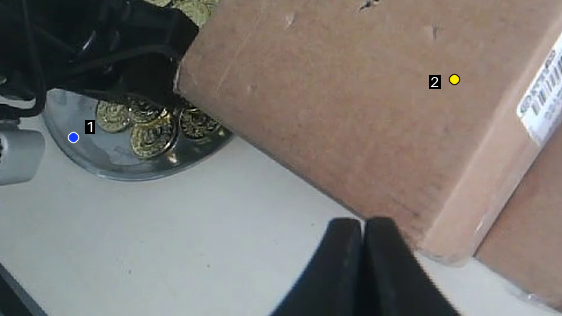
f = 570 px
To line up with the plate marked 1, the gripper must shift left.
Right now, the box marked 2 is 0.10 m from the gripper tips.
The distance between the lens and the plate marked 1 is 0.38 m.
